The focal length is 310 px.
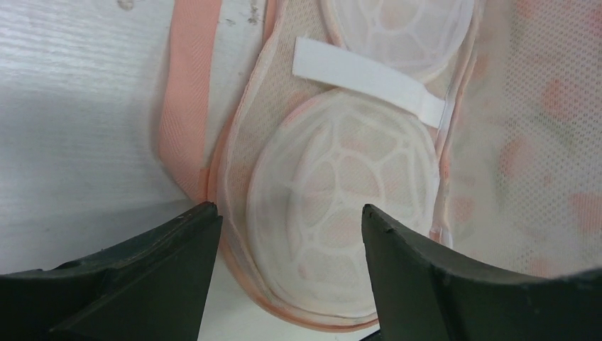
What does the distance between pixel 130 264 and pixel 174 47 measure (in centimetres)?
10.5

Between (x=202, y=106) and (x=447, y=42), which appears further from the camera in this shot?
(x=447, y=42)

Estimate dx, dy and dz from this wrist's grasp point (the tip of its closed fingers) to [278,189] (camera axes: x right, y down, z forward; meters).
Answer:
(-0.007, -0.008, 0.035)

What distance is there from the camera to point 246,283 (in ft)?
0.610

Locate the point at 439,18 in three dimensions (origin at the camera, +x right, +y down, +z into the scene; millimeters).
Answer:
(110, -122, 237)

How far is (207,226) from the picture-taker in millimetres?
128

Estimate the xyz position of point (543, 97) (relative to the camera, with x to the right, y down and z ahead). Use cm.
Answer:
(18.3, -5.7, 22.7)

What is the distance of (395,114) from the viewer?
0.720 feet

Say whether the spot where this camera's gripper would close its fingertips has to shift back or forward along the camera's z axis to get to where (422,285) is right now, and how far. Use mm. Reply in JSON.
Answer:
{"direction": "back", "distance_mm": 77}

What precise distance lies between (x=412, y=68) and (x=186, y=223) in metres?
0.197

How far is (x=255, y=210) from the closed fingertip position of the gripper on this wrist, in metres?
0.034

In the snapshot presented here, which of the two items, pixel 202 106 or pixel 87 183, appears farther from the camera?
pixel 202 106

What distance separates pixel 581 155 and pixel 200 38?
256 millimetres

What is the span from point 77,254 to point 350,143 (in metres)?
0.159

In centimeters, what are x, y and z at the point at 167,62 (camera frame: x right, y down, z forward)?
(-6.0, -5.1, 13.9)

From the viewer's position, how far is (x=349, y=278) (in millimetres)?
219

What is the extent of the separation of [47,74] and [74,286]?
98mm

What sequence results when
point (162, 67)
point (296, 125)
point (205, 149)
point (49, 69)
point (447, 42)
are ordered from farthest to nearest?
point (447, 42)
point (296, 125)
point (205, 149)
point (162, 67)
point (49, 69)

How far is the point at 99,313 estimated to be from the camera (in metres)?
0.062

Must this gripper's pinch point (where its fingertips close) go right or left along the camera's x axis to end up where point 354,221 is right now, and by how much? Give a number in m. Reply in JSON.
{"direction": "right", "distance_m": 0.044}

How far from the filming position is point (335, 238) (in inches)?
8.27

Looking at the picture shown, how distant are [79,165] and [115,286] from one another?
3.26 inches

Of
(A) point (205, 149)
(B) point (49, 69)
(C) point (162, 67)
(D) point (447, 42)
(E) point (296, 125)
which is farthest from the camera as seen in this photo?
(D) point (447, 42)

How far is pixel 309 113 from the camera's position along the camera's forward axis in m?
0.185

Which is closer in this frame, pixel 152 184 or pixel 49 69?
pixel 49 69

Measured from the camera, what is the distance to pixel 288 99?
0.585ft

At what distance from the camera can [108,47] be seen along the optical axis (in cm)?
12.4
